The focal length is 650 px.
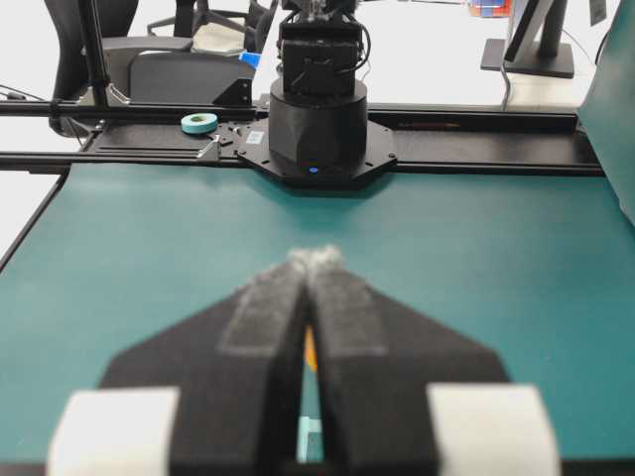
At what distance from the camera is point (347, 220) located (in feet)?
2.398

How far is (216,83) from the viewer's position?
152.8cm

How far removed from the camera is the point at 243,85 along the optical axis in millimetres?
1020

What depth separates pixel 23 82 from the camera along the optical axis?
1.685 m

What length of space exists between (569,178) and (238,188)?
42.7 centimetres

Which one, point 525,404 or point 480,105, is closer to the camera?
point 525,404

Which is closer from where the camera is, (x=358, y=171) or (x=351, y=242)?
(x=351, y=242)

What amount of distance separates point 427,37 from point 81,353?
4.693 feet

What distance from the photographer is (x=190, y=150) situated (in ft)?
2.869

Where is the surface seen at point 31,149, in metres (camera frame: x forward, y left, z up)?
(0.884, 0.387, 0.134)

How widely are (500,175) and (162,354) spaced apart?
802 millimetres

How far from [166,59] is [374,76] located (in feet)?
2.222

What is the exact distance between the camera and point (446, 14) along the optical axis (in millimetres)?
1582

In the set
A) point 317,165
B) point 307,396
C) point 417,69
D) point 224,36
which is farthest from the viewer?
point 224,36

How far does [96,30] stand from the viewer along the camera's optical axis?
2.946 feet

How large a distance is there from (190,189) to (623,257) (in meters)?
0.495

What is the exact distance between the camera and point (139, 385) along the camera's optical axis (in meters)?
0.080

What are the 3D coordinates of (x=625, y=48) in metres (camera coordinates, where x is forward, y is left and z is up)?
(0.728, -0.353, 0.225)

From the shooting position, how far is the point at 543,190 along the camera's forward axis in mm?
801

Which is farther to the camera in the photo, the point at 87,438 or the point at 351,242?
the point at 351,242

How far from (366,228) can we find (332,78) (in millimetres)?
179

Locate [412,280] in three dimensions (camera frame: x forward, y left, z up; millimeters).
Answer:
(635, -97, -33)

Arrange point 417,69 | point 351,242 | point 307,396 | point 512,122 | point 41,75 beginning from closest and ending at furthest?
point 307,396
point 351,242
point 512,122
point 417,69
point 41,75
